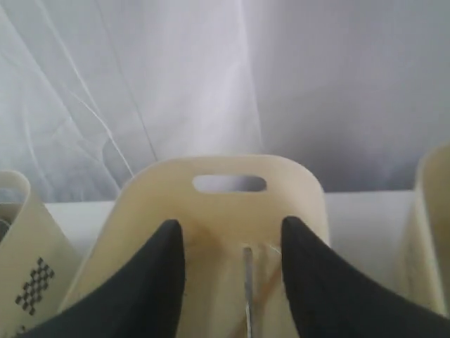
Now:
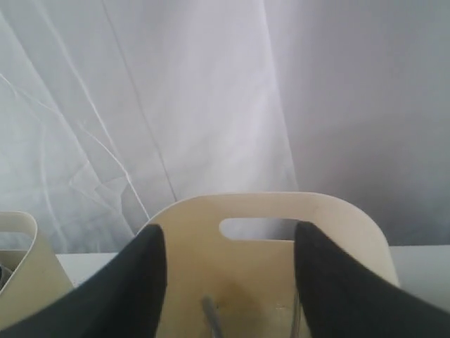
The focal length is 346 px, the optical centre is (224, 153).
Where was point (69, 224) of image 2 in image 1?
[54, 173]
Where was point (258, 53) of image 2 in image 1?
[228, 25]
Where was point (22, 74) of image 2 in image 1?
[1, 34]
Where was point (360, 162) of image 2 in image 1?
[316, 123]
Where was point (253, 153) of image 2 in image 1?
[224, 113]
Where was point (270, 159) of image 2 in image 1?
[238, 119]
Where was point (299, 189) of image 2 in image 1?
[263, 145]
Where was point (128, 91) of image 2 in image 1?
[106, 54]
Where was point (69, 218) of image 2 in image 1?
[54, 168]
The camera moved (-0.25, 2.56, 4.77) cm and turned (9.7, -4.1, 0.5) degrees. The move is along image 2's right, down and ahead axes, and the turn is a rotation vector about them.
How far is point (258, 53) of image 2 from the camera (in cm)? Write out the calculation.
In image 1: (228, 25)
Lens distortion: small
Without the rotation = (228, 25) rotated by (-9.7, 4.1, -0.5) degrees = (251, 88)
Shift in y = 88 - 53 = 35 px
Pixels from centre = 88 - 153 = -65 px
Depth = (focal length × move down - pixels from centre × move ahead) / shift = (346 × 2.56 - (-65) × 4.77) / 35 = (885.76 - (-310.05)) / 35 = 1195.81 / 35 = 34.2 cm
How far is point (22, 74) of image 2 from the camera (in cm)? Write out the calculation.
In image 1: (1, 34)
Lens distortion: small
Without the rotation = (1, 34) rotated by (-9.7, 4.1, -0.5) degrees = (42, 102)
Shift in y = 102 - 74 = 28 px
Pixels from centre = 102 - 153 = -51 px
Depth = (focal length × move down - pixels from centre × move ahead) / shift = (346 × 2.56 - (-51) × 4.77) / 28 = (885.76 - (-243.27)) / 28 = 1129.03 / 28 = 40.3 cm
